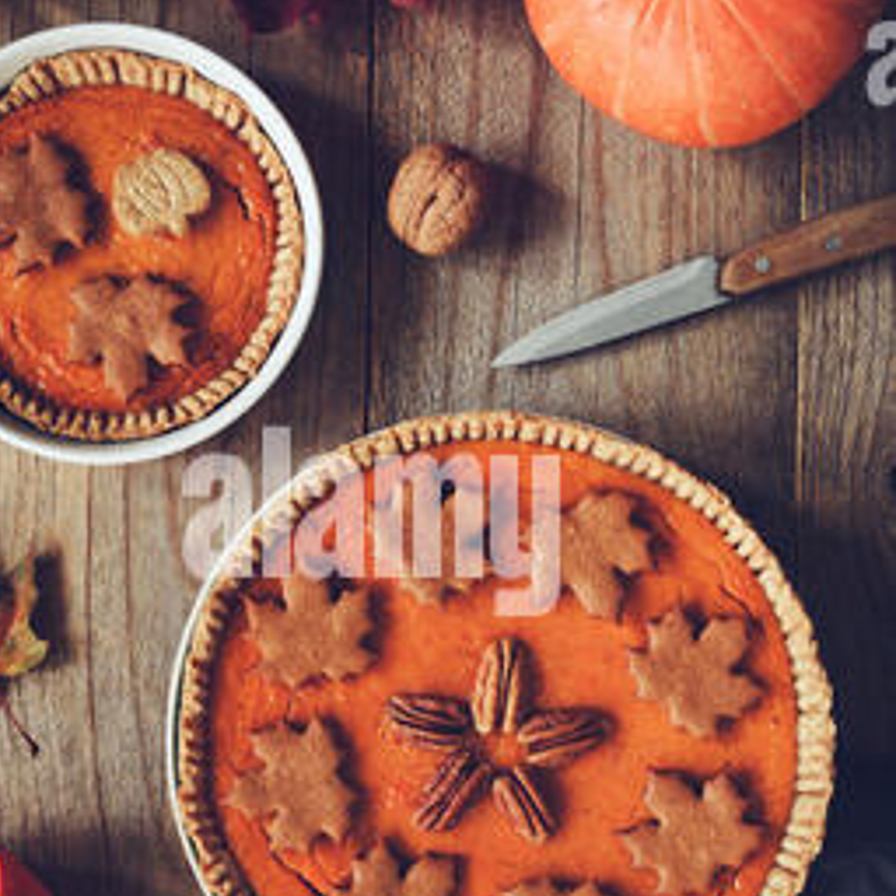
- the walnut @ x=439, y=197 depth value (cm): 84.2
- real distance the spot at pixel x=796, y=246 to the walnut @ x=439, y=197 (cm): 13.6
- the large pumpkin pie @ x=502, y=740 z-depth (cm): 80.8
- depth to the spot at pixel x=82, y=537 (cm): 87.4
